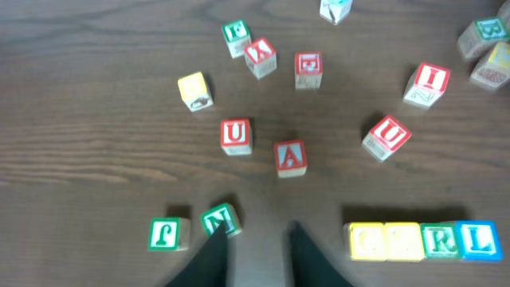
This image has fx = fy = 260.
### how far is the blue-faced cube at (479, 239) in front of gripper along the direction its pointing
0.09 meters

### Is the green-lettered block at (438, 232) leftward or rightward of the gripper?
right

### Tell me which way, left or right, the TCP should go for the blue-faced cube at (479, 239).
right

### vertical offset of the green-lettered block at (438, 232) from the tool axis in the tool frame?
0.09 meters down

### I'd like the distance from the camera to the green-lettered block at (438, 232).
0.22 meters

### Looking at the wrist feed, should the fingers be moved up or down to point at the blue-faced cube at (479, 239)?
down

